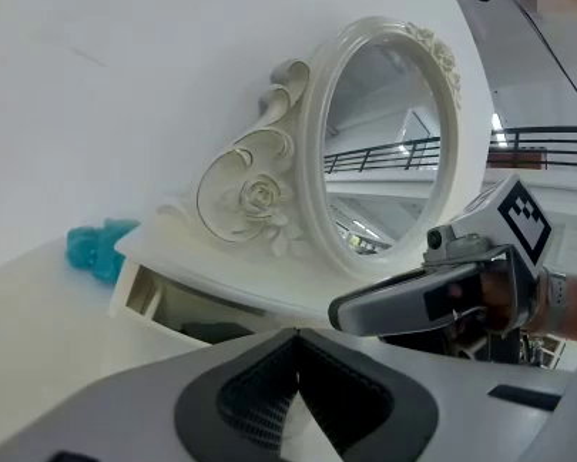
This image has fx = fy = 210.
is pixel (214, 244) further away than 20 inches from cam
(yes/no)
No

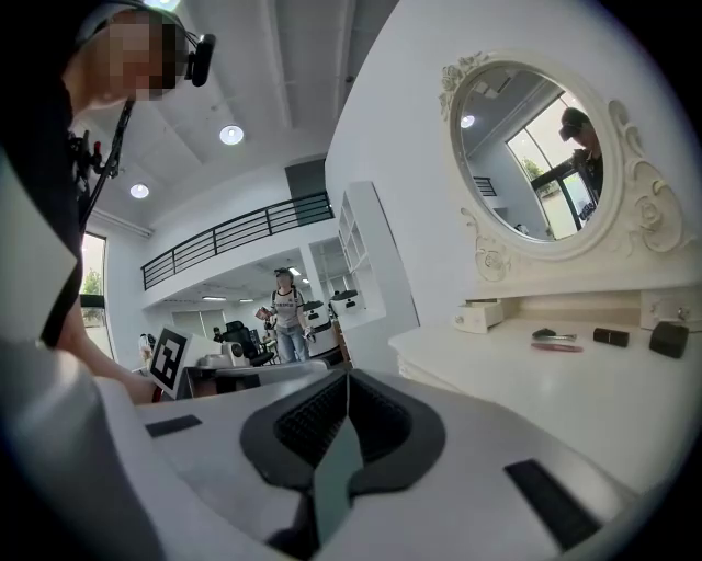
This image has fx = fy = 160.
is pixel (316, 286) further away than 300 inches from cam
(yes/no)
No

